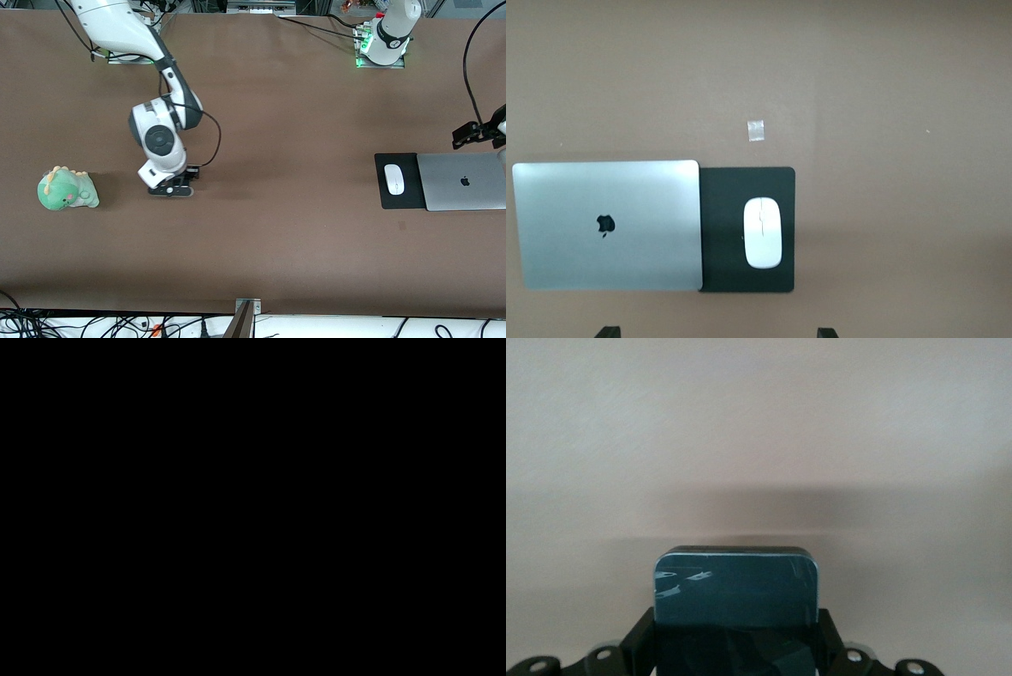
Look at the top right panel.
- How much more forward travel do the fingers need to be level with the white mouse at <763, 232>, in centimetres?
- ~37.3 centimetres.
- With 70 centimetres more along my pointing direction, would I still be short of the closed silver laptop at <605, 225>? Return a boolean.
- False
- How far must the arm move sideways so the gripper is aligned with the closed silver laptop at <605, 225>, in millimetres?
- Left: 209 millimetres.
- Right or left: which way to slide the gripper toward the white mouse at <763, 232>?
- Right.
